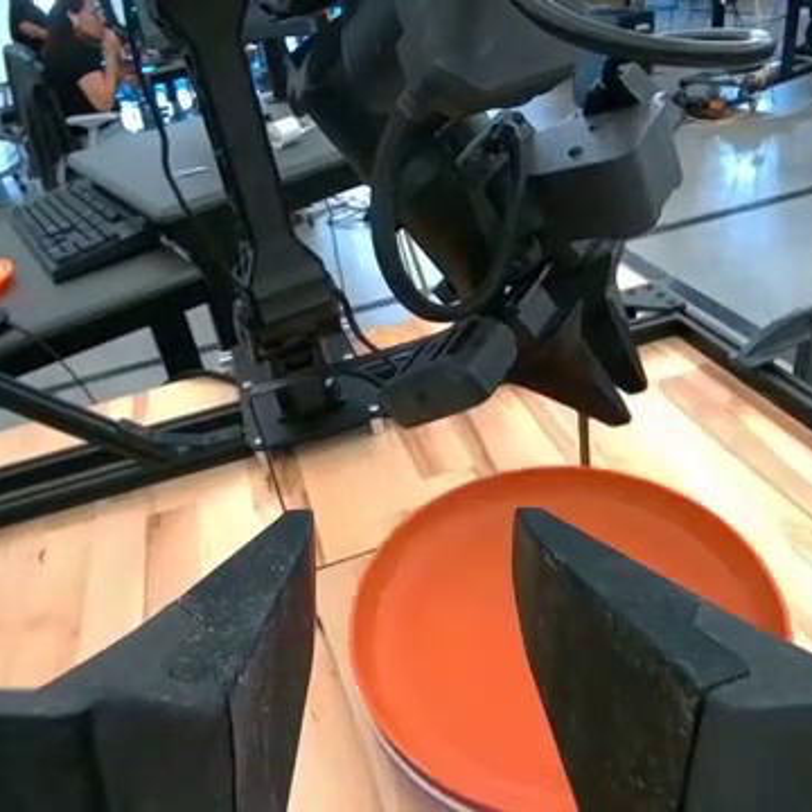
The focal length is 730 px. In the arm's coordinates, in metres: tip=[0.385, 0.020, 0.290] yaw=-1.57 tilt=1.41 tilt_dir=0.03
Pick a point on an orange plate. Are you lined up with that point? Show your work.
Orange plate: at (680, 542)
Going straight down, the gripper lands: below the image
Offset right in the image ≈ 0.125 m
Offset up in the image ≈ 0.209 m
Image right, in the arm's axes = (cos(yaw), sin(yaw)) = (cos(-1.57), sin(-1.57)) = (0.001, -1.000)
Image up, in the arm's axes = (-sin(yaw), cos(yaw)) = (1.000, 0.001)
Move = offset right × image right + offset up × image up = 0.125 × (0.001, -1.000) + 0.209 × (1.000, 0.001) = (0.209, -0.125) m
Goal = tip + move = (0.385, 0.020) + (0.209, -0.125) = (0.594, -0.105) m
Distance to move = √(0.209² + (-0.125)²) = 0.244 m
Lined up (within 0.02 m)? 0.244 ≥ 0.02, so no
